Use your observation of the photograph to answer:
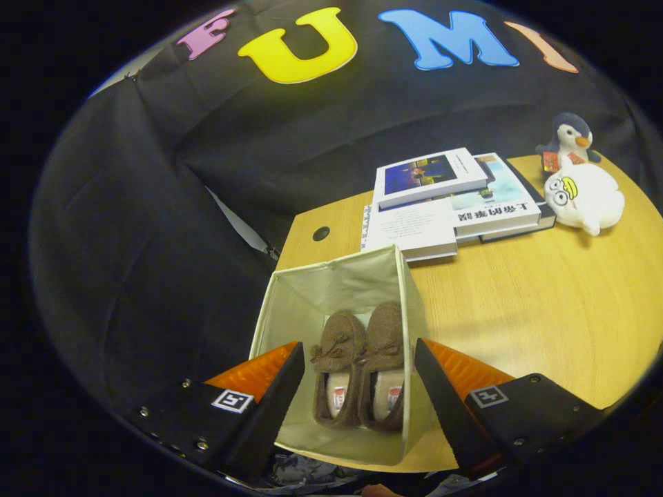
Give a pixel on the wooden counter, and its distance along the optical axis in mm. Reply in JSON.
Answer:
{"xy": [532, 310], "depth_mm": 231}

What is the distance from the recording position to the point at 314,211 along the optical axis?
0.762 metres

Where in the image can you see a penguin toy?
(570, 138)

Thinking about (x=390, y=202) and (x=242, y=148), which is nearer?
(x=390, y=202)

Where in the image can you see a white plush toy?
[584,197]

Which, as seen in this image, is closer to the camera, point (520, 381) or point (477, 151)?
point (520, 381)

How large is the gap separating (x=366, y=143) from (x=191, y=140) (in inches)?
26.91

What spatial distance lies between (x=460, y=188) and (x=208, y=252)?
0.856m

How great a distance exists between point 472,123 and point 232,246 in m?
1.016

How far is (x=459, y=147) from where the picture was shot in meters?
0.559

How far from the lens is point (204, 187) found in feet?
2.741

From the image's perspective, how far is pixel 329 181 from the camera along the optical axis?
0.767 m

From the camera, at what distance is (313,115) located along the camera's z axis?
0.582 metres

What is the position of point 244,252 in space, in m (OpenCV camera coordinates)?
(-0.384, 0.016, 0.945)

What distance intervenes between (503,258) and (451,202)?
0.507 feet

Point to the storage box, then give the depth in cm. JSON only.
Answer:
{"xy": [298, 297], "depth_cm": 35.8}

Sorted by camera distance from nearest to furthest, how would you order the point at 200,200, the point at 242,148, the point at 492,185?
the point at 492,185, the point at 242,148, the point at 200,200

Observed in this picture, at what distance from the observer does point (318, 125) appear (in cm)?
60.9

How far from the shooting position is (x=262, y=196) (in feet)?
2.847

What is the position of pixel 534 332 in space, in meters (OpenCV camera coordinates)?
(0.294, 0.141, 0.210)

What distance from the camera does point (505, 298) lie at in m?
0.274
